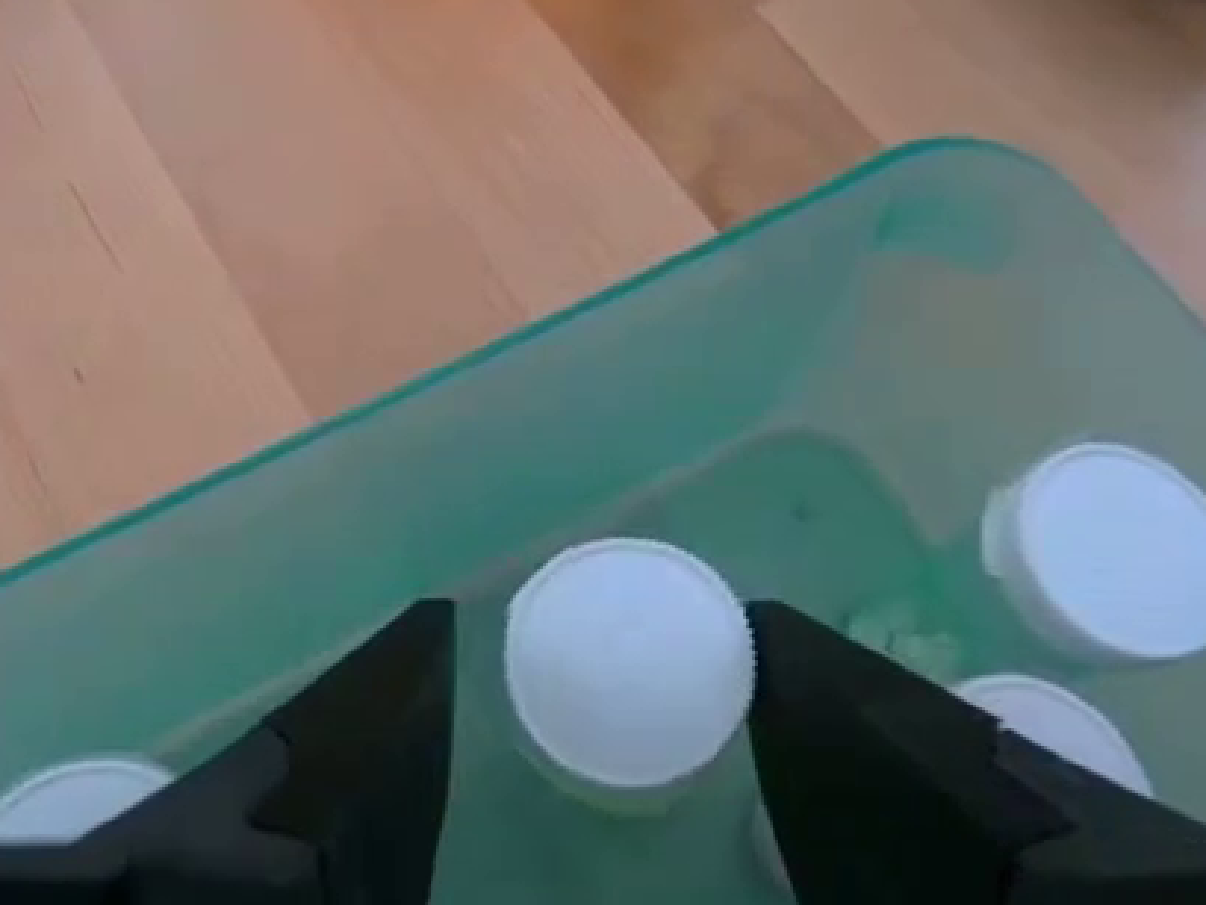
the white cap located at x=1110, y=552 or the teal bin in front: the white cap
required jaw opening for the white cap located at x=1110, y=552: 1.1 in
